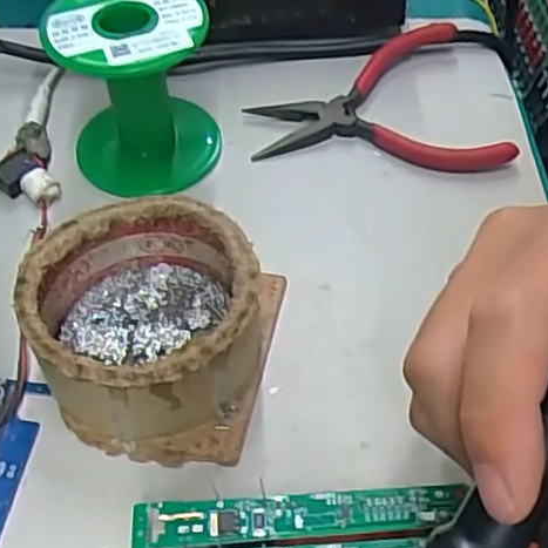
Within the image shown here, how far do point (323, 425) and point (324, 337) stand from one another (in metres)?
0.039

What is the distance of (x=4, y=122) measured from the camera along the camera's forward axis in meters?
0.384

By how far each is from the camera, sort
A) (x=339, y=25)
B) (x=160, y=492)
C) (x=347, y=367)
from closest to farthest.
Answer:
(x=160, y=492), (x=347, y=367), (x=339, y=25)

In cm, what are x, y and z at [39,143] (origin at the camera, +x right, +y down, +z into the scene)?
(-11.2, -6.2, 35.7)

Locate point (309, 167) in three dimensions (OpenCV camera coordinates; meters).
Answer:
(0.017, -0.052, 0.360)

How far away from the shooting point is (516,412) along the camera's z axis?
0.163 metres

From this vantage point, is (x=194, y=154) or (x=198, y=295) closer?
(x=198, y=295)

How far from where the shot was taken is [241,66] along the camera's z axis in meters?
0.406

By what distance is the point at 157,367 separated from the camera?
24.1 centimetres

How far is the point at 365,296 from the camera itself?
0.313 m

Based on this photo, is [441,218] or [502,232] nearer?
[502,232]

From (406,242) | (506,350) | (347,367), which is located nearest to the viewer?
(506,350)

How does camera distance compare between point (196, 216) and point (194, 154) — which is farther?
point (194, 154)

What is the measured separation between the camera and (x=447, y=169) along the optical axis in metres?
0.353

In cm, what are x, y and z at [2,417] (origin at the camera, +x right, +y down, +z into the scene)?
(-10.0, 5.3, 27.4)

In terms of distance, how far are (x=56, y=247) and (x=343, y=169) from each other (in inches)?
5.70

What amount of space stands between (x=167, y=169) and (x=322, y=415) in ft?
0.488

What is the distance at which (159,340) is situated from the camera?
11.47 inches

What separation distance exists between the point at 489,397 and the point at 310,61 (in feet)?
0.927

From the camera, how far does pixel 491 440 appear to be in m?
0.166

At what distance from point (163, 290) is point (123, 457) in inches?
2.85

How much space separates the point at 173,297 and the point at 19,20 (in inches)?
8.64

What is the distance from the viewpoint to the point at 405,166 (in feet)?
1.169
